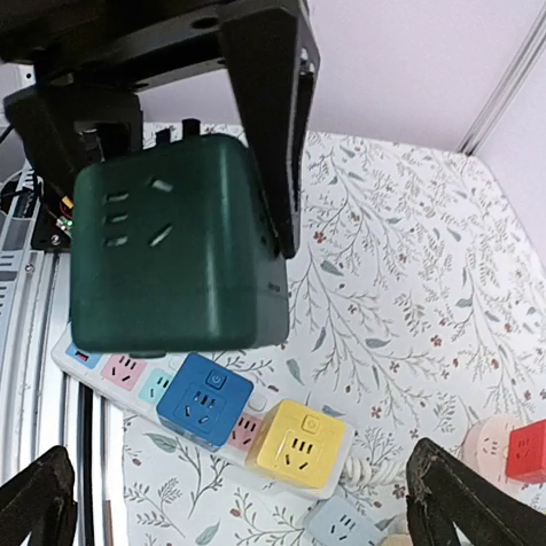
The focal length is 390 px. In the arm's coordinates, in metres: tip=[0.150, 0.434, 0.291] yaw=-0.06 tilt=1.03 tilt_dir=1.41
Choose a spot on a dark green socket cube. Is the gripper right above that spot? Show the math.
Dark green socket cube: pixel (179, 265)
Spot straight below the gripper: (196, 491)
Error right in the image ≈ -0.017 m
Error up in the image ≈ 0.045 m
Image right, in the arm's axes = (cos(yaw), sin(yaw)) = (cos(-0.06), sin(-0.06)) = (0.998, -0.060)
Image up, in the arm's axes = (-sin(yaw), cos(yaw)) = (0.060, 0.998)
Move = error right · image right + error up · image up = -0.017 · (0.998, -0.060) + 0.045 · (0.060, 0.998) = (-0.014, 0.046) m
New position = tip + move = (0.150, 0.434) + (-0.014, 0.046) = (0.136, 0.480) m
Distance to move = √((-0.014)² + 0.046²) = 0.048 m
Lined up (within 0.02 m)? 0.048 ≥ 0.02, so no
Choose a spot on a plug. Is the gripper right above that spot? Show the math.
Plug: pixel (296, 447)
Spot straight below the gripper: (196, 491)
Error right in the image ≈ 0.073 m
Error up in the image ≈ 0.030 m
Image right, in the arm's axes = (cos(yaw), sin(yaw)) = (cos(-0.06), sin(-0.06)) = (0.998, -0.060)
Image up, in the arm's axes = (-sin(yaw), cos(yaw)) = (0.060, 0.998)
Move = error right · image right + error up · image up = 0.073 · (0.998, -0.060) + 0.030 · (0.060, 0.998) = (0.075, 0.026) m
New position = tip + move = (0.150, 0.434) + (0.075, 0.026) = (0.225, 0.460) m
Distance to move = √(0.075² + 0.026²) = 0.079 m
Lined up (within 0.02 m)? 0.079 ≥ 0.02, so no
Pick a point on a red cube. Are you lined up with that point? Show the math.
Red cube: pixel (540, 447)
Spot straight below the gripper: (196, 491)
Error right in the image ≈ 0.355 m
Error up in the image ≈ -0.009 m (measured parallel to the ground, though from here the point appears above the landing spot)
Image right, in the arm's axes = (cos(yaw), sin(yaw)) = (cos(-0.06), sin(-0.06)) = (0.998, -0.060)
Image up, in the arm's axes = (-sin(yaw), cos(yaw)) = (0.060, 0.998)
Move = error right · image right + error up · image up = 0.355 · (0.998, -0.060) + (-0.009) · (0.060, 0.998) = (0.354, -0.030) m
New position = tip + move = (0.150, 0.434) + (0.354, -0.030) = (0.504, 0.404) m
Distance to move = √(0.354² + (-0.030)²) = 0.355 m
Lined up (within 0.02 m)? 0.355 ≥ 0.02, so no
